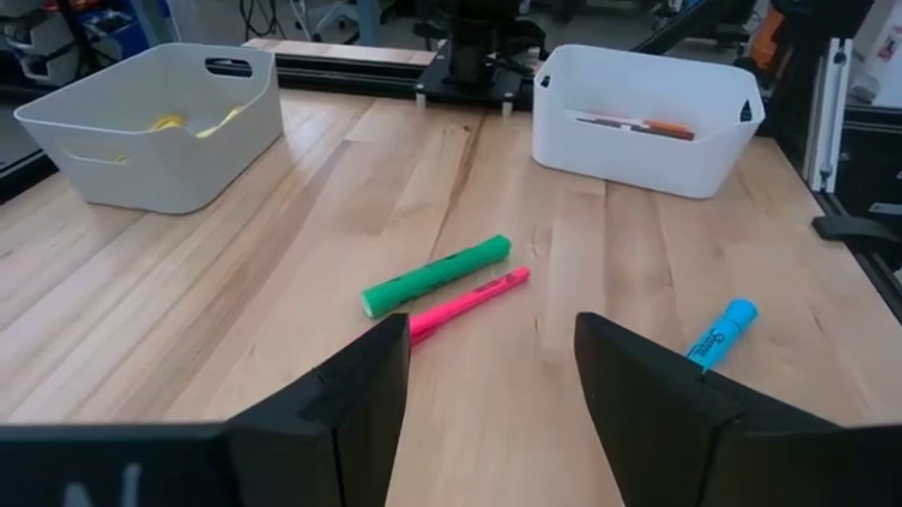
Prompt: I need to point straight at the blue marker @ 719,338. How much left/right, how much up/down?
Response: right by 153 millimetres / down by 88 millimetres

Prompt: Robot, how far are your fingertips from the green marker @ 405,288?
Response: around 208 millimetres

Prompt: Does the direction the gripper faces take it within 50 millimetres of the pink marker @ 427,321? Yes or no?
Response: no

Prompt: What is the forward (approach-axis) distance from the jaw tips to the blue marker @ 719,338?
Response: around 151 millimetres

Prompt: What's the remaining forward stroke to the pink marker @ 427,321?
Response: around 169 millimetres

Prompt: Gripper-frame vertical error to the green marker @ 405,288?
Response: down by 71 millimetres

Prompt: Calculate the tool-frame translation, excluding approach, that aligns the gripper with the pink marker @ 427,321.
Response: left by 28 millimetres / down by 86 millimetres

